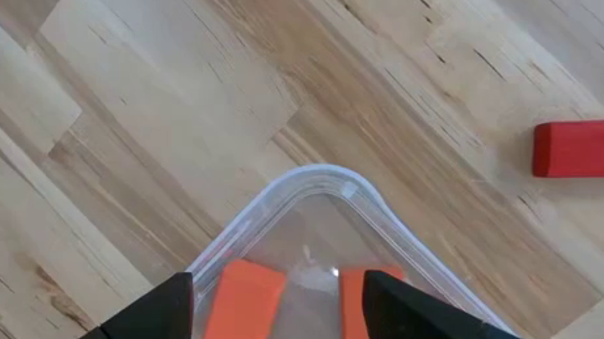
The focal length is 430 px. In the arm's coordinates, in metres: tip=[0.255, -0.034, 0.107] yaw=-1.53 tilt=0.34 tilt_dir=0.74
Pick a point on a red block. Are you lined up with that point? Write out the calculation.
Red block: at (595, 149)
Spot straight below the gripper: (314, 229)
Error right in the image ≈ 0.122 m
Error up in the image ≈ 0.040 m
Image right, in the arm's axes = (cos(yaw), sin(yaw)) = (cos(-1.53), sin(-1.53)) = (0.041, -0.999)
Image up, in the arm's axes = (-sin(yaw), cos(yaw)) = (0.999, 0.041)
Move = error right × image right + error up × image up = 0.122 × (0.041, -0.999) + 0.040 × (0.999, 0.041) = (0.045, -0.120) m
New position = tip + move = (0.255, -0.034) + (0.045, -0.120) = (0.300, -0.154) m
Distance to move = √(0.045² + (-0.120)²) = 0.128 m
Lined up (within 0.02 m)? 0.128 ≥ 0.02, so no
